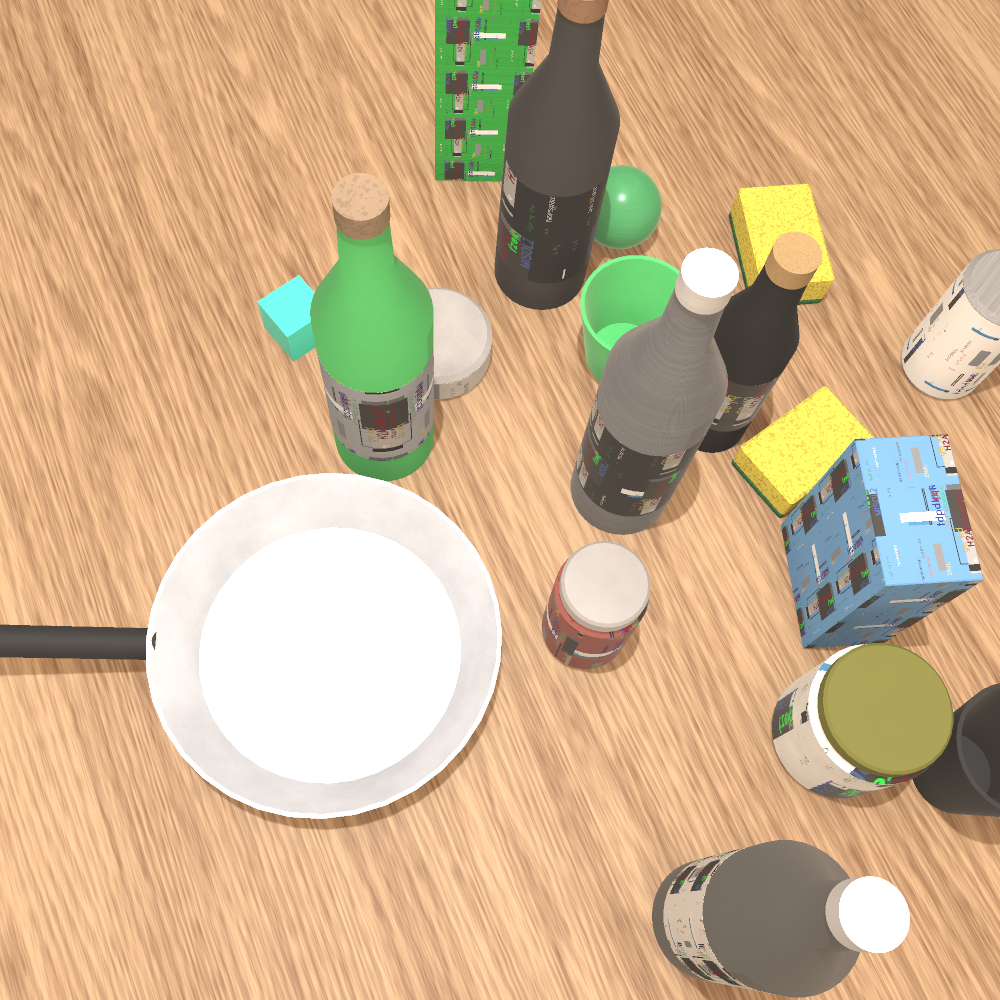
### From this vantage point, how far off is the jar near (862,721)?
~685 millimeters

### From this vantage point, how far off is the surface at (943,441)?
~699 millimeters

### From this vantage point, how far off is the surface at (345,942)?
~723 millimeters

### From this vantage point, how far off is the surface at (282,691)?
~776 millimeters

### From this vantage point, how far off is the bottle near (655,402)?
~649 millimeters

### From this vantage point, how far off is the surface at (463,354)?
~845 millimeters

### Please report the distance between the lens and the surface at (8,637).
~723 millimeters

